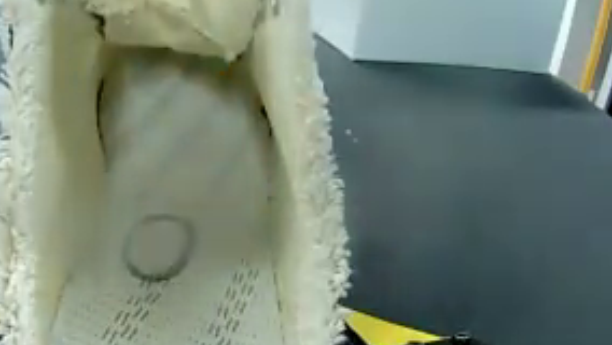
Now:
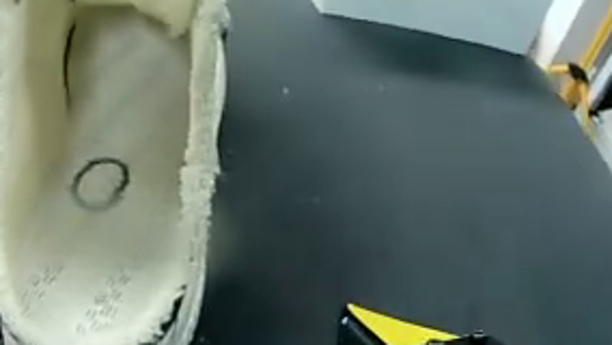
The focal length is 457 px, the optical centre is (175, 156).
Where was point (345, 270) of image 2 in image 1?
[472, 306]
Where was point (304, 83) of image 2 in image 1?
[359, 123]
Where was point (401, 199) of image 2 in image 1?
[497, 221]
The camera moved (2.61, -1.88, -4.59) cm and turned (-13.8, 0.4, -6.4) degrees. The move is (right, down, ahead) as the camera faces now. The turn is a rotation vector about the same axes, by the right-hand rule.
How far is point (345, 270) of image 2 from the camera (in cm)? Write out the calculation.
In image 1: (472, 306)
Lens distortion: too large to triangulate
Depth ≈ 19.3 cm
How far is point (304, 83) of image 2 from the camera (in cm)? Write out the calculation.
In image 1: (359, 123)
Lens distortion: too large to triangulate
Depth ≈ 28.7 cm
